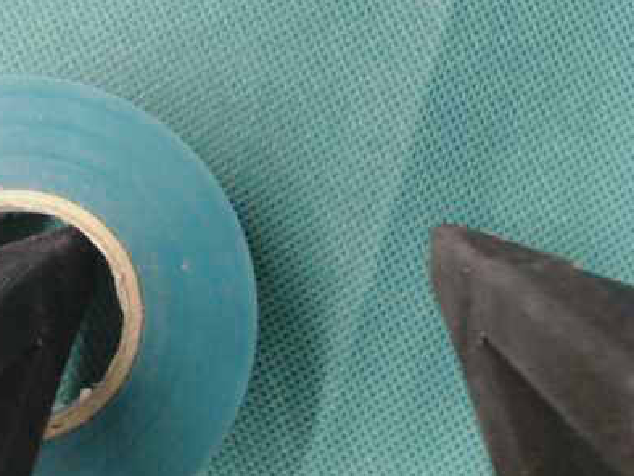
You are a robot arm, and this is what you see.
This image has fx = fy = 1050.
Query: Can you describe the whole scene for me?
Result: A roll of blue-teal tape with a pale cardboard-like core lies on a green, textured fabric-like surface. Two dark gripper fingers reach in from the left and right, with the left one over the hole of the roll. A soft shadow falls across the surface between them.
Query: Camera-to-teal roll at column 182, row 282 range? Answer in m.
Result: Approximately 0.153 m.
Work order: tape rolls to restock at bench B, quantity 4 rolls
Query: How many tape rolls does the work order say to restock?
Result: The work order says to restock 4 rolls.
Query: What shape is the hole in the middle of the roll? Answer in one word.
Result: Round
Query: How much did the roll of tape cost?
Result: I can't tell what it cost from the photo.
